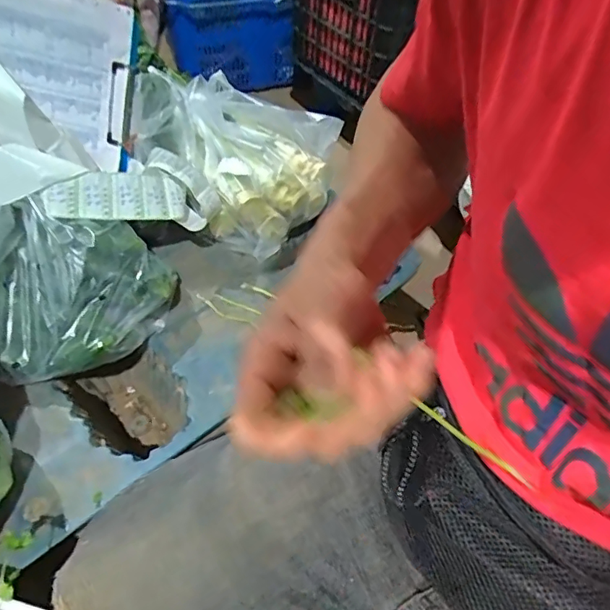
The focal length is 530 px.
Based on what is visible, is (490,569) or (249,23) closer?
(490,569)

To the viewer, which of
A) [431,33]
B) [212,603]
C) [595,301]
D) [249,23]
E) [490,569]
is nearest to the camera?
[595,301]

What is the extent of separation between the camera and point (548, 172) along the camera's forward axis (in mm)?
241

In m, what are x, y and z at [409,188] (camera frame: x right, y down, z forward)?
(0.077, -0.086, 0.387)

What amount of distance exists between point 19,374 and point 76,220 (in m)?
0.212

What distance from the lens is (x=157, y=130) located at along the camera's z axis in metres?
0.839

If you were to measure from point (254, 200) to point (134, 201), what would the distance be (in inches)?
7.20

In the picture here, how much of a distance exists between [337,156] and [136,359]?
486 millimetres

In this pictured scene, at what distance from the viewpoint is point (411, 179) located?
15.35 inches

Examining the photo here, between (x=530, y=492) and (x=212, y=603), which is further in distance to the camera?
(x=212, y=603)

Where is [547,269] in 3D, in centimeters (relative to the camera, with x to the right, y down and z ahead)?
(11.9, -1.7, 25.9)

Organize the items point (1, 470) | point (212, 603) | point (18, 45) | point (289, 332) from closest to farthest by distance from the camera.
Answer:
point (289, 332) → point (212, 603) → point (1, 470) → point (18, 45)

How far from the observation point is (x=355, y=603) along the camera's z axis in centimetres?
41.3

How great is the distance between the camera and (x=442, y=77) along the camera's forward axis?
1.092 ft

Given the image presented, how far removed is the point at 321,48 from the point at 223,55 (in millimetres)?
248

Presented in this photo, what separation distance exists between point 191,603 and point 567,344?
1.090 feet

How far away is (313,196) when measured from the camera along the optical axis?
87.9 centimetres

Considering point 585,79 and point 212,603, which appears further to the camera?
point 212,603

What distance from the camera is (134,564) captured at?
40.7 cm

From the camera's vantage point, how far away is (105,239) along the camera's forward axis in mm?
686

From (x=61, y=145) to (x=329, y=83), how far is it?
63.4 cm

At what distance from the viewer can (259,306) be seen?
0.827m

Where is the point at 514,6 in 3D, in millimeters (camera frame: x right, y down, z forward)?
(96, -137, 242)
